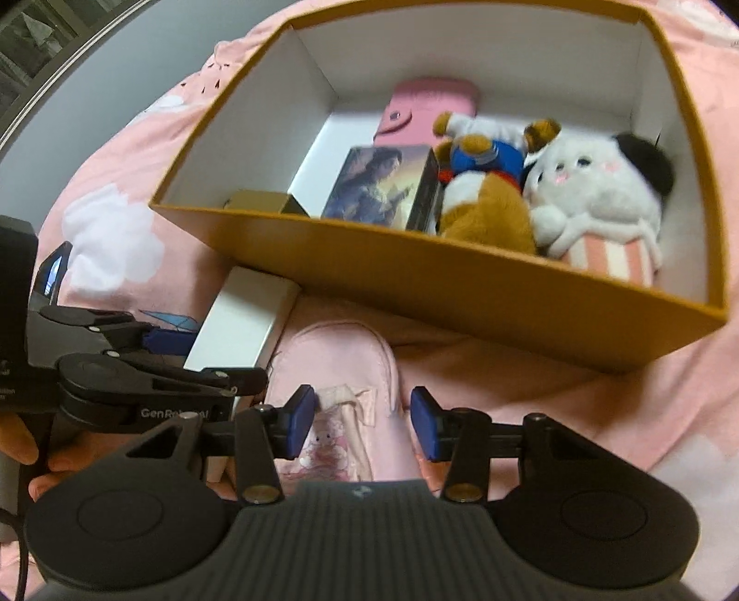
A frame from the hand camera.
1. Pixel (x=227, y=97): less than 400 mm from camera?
yes
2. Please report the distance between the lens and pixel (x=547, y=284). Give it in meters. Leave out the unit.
0.101
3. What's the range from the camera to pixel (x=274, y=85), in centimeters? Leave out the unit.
24.3
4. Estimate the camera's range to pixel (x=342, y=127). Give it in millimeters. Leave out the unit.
300
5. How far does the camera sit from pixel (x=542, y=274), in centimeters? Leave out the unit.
9.7
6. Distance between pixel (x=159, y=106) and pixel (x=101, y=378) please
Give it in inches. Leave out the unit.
21.3
